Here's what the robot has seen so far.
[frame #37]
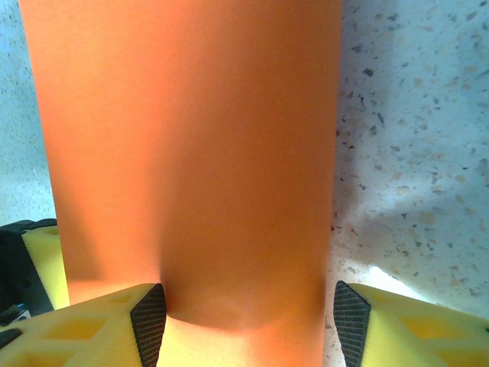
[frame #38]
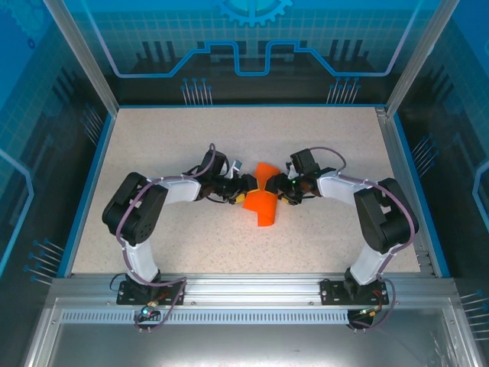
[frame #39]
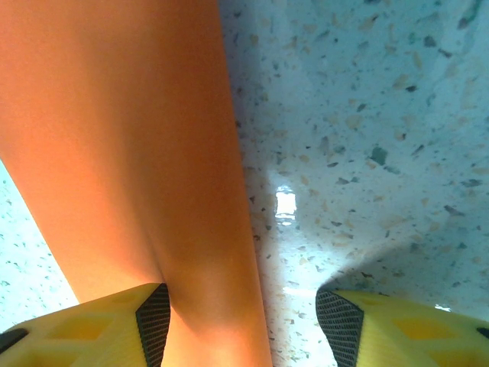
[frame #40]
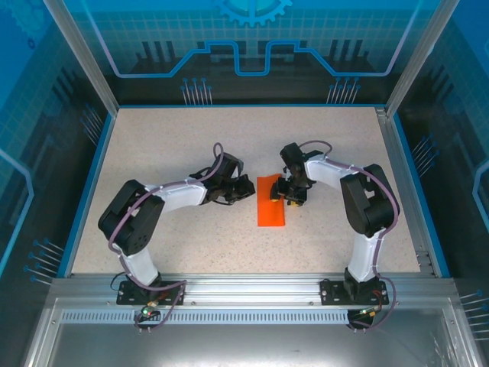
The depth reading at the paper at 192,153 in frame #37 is 0.082 metres.
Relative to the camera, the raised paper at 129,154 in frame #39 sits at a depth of 0.078 metres.
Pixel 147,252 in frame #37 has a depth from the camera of 0.096 metres.
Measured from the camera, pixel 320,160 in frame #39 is 0.069 metres away.
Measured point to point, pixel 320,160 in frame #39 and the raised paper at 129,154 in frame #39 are 0.049 metres apart.
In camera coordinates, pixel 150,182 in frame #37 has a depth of 0.088 metres.
